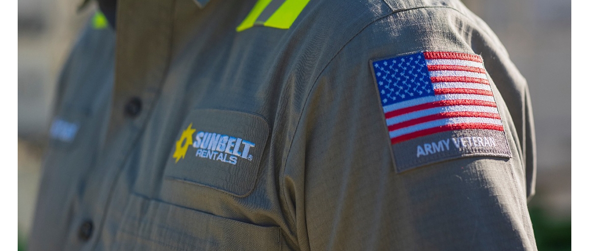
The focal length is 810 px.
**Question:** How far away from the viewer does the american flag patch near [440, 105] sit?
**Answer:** I'd say 56.0 cm.

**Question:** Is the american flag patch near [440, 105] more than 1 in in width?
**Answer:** yep

